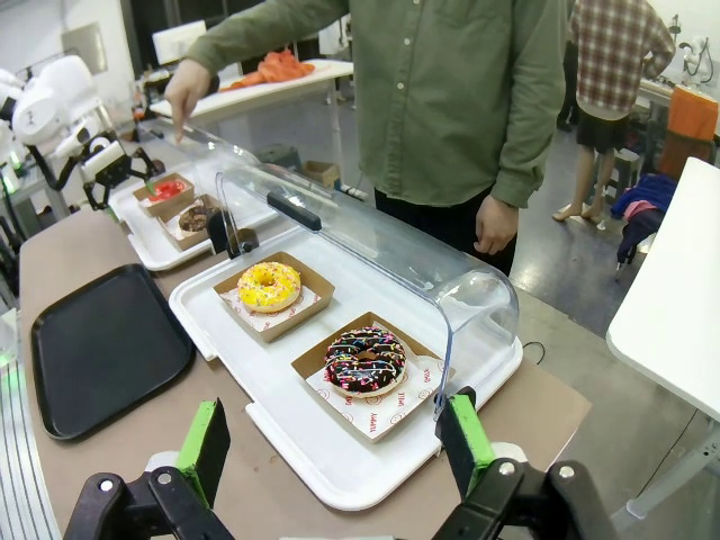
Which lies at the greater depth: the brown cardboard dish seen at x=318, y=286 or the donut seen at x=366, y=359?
the brown cardboard dish
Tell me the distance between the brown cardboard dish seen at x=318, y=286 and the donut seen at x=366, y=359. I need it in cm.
17.3 centimeters
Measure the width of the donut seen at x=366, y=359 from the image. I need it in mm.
91 millimeters
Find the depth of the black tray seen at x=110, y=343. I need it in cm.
55.4 centimeters
